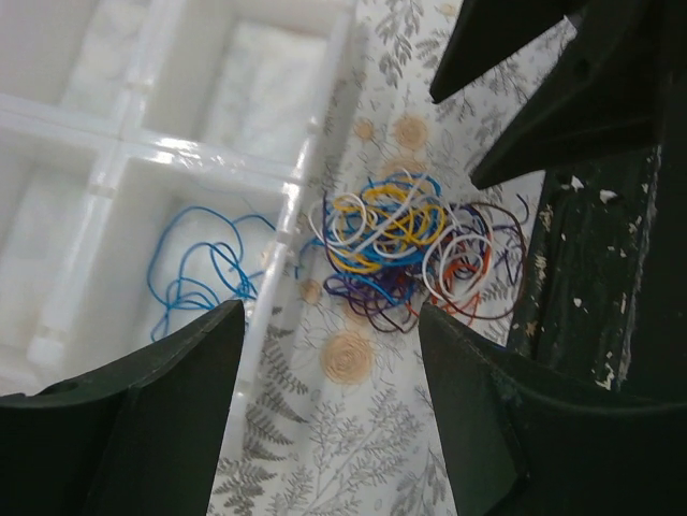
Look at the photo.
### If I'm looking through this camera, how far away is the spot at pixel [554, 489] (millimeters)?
63 mm.

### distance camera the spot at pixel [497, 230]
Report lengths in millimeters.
333 mm.

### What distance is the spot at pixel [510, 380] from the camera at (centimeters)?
8.0 cm.

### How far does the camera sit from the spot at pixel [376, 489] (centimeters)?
30.4 cm.

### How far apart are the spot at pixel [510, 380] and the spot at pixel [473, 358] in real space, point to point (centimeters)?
1.3 cm.

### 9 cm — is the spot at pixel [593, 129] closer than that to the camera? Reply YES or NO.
NO.

